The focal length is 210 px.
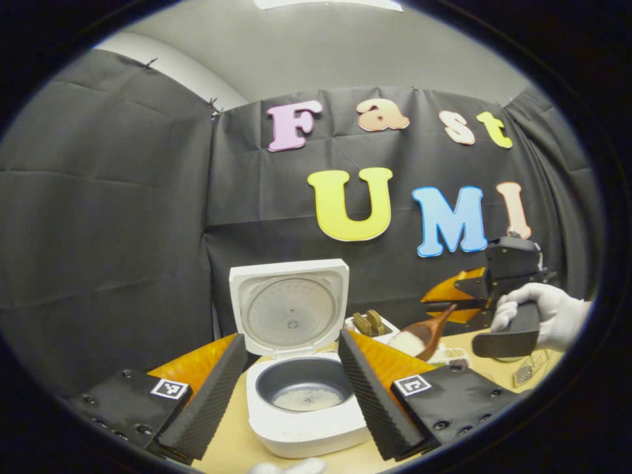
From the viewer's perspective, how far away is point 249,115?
1007mm

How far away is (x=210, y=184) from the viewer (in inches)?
38.39

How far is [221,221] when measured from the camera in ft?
3.107

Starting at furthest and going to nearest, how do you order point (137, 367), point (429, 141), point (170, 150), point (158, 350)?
point (429, 141), point (170, 150), point (158, 350), point (137, 367)

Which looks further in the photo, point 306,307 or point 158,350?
point 158,350

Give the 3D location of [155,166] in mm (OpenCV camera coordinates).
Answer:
(-649, -338, 635)

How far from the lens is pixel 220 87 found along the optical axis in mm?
1656

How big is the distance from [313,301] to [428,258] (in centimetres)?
62.2

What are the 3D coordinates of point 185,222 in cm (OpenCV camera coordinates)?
(-58.1, -7.8, 81.3)

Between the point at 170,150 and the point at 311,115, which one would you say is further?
the point at 311,115

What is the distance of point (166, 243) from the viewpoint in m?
0.696

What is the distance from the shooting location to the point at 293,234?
2.984 feet

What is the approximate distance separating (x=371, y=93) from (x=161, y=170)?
1.191 metres

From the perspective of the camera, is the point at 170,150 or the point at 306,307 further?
the point at 170,150

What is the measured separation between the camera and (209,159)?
0.982 meters

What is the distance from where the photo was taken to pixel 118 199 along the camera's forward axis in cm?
47.3

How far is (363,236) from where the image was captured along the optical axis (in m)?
0.868

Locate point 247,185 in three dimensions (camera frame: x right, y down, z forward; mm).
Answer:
(-326, -284, 955)

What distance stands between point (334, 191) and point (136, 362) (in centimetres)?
115.0

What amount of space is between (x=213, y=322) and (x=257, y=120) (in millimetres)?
1298

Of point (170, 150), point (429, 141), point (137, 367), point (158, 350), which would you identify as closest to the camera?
point (137, 367)

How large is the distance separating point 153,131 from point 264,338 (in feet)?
3.275

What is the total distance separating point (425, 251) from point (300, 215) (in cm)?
58.0
